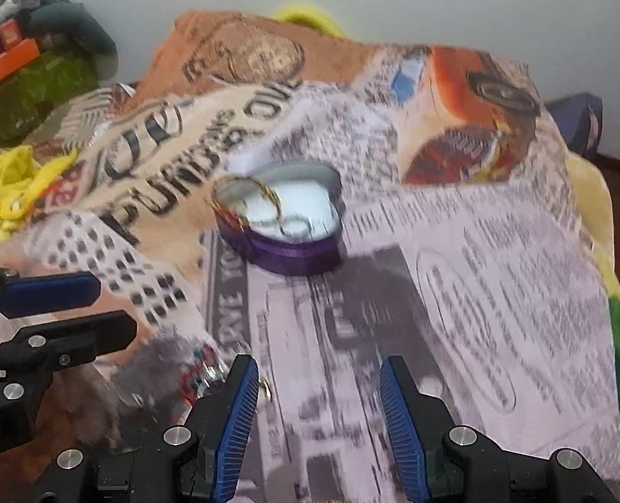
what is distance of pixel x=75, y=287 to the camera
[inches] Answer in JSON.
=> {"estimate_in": 5.8}
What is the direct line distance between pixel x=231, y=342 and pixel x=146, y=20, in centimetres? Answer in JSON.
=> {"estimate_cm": 166.2}
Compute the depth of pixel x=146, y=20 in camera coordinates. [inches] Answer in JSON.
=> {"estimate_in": 50.0}
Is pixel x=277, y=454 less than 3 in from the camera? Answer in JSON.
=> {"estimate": false}
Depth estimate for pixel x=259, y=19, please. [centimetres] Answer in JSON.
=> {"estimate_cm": 66.9}
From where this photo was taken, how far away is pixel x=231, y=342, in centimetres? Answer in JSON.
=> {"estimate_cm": 21.2}
